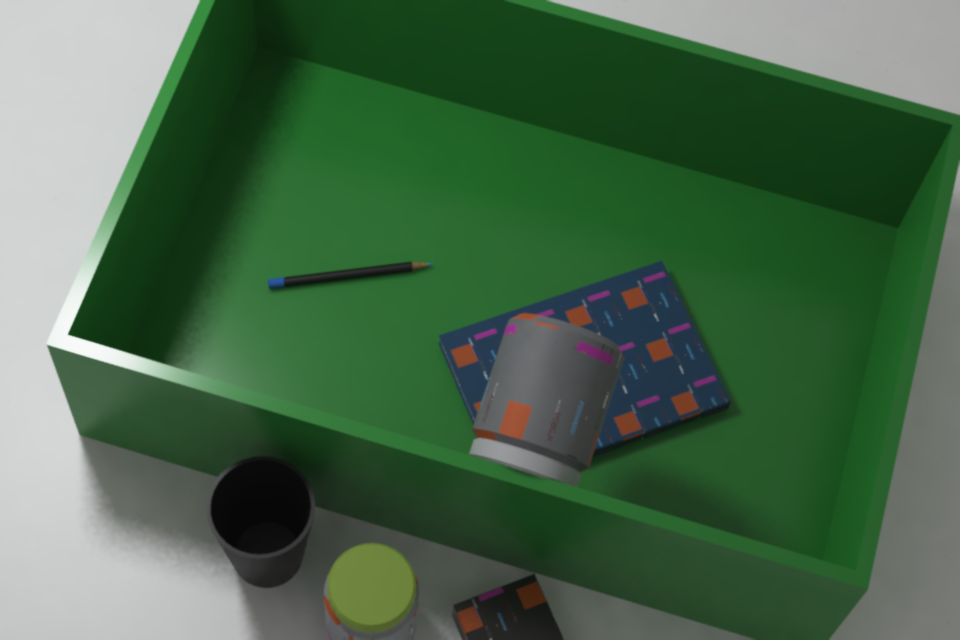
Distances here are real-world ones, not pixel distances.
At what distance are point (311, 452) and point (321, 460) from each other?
1.3 centimetres

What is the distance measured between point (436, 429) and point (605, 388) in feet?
0.70

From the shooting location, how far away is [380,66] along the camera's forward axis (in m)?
1.63

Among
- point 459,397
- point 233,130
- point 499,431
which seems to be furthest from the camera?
point 233,130

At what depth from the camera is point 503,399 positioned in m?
1.33

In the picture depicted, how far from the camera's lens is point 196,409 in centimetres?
136.6

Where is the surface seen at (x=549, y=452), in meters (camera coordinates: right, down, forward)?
(0.048, 0.092, 1.314)

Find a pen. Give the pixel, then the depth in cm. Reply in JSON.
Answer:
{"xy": [345, 274], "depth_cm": 155.4}

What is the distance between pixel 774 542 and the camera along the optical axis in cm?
148.1

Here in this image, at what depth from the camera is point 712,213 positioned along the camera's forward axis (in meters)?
1.61

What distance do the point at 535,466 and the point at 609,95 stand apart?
15.28 inches

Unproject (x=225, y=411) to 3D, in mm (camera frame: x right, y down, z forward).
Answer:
(-183, 66, 1353)

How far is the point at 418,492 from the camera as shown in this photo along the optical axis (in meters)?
1.38

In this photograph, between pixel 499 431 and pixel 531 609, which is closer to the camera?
pixel 499 431

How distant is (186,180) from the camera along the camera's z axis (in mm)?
1548

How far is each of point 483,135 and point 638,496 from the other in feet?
1.15

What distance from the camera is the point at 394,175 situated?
5.273ft

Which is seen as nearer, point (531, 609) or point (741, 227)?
point (531, 609)
